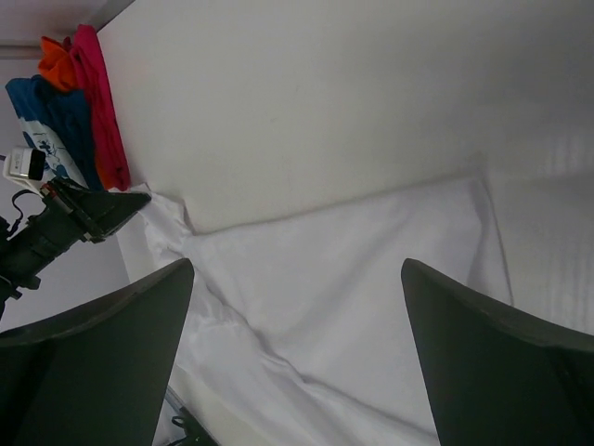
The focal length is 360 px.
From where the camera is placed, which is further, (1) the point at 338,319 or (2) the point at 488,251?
(1) the point at 338,319

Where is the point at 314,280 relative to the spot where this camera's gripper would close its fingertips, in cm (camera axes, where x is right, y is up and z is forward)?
(1.3, -2.9, 16.4)

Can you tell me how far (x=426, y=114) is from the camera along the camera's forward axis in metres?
0.216

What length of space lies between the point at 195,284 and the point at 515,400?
1.391 ft

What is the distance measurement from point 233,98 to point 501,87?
0.231 meters

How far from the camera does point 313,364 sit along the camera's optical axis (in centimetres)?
34.3

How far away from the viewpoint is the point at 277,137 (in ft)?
1.020

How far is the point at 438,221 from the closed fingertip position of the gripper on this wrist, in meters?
0.116

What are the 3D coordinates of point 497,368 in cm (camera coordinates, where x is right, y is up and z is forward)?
(4.4, -3.2, 7.9)

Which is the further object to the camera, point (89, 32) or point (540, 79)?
point (89, 32)

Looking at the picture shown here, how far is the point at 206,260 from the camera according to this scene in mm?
435

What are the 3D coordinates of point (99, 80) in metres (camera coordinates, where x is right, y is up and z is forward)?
(-0.301, 0.218, 0.536)

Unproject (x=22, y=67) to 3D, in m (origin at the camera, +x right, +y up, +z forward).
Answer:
(-0.501, 0.285, 0.642)

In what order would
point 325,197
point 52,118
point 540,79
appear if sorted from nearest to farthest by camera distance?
point 540,79 → point 325,197 → point 52,118

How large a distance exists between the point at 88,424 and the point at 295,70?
260 millimetres

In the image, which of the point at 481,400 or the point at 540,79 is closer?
the point at 481,400

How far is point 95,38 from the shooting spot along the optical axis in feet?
1.696

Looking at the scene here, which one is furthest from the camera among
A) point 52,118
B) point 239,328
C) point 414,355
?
point 52,118

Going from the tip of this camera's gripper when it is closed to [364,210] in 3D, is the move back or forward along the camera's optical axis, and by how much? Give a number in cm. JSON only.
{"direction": "forward", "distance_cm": 11.4}

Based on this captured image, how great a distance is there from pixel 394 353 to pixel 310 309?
0.088 metres

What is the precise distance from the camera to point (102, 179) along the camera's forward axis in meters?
0.595

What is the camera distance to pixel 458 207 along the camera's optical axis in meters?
0.214

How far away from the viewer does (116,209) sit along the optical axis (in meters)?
0.511

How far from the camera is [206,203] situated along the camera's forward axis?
429 millimetres

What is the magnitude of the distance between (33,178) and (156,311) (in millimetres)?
495

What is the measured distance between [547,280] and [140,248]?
0.642m

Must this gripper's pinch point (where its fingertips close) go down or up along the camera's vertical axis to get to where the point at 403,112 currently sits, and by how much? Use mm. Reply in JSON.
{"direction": "up", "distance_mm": 88}
